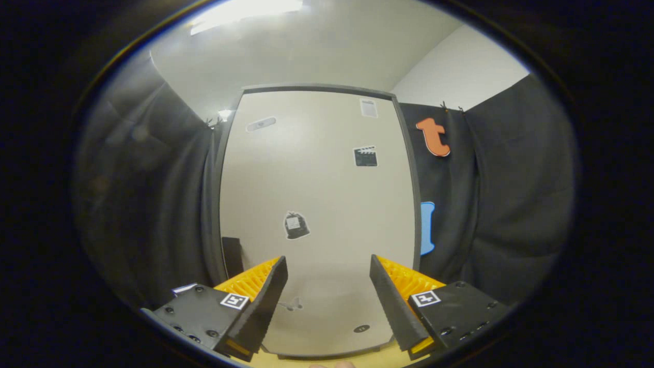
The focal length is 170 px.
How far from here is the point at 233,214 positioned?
238mm

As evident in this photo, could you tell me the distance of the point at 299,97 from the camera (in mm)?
315

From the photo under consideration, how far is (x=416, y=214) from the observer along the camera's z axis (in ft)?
0.92

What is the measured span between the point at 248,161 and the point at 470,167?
40.43 inches

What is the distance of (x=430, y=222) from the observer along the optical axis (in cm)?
69.3

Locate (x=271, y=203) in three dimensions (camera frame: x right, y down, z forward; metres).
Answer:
(-0.086, 0.035, 0.252)

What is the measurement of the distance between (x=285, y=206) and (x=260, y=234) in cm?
6.5

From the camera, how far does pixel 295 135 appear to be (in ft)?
0.94

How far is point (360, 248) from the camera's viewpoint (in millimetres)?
252

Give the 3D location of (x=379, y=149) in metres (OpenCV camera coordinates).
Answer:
(0.099, -0.075, 0.303)

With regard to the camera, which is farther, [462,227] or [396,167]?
[462,227]

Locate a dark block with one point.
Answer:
(232, 256)

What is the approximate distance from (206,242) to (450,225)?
131.9cm

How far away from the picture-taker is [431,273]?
642 mm

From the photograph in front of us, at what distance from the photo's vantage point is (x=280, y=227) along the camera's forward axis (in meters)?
0.24

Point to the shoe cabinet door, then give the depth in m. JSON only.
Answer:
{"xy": [316, 205], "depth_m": 0.261}

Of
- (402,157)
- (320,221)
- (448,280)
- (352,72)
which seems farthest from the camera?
(352,72)

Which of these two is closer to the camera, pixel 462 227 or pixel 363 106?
pixel 363 106

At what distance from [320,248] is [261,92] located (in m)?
0.39
